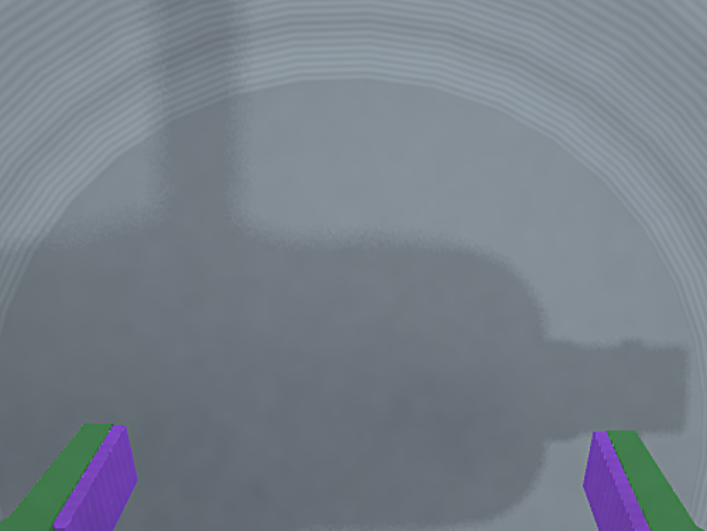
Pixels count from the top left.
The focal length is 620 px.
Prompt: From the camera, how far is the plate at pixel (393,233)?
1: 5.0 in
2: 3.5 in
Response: 1

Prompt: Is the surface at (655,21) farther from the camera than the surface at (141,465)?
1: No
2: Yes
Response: 1

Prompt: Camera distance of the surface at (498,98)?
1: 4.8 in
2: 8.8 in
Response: 1

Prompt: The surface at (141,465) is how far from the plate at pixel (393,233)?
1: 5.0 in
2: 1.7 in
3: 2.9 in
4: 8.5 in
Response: 3

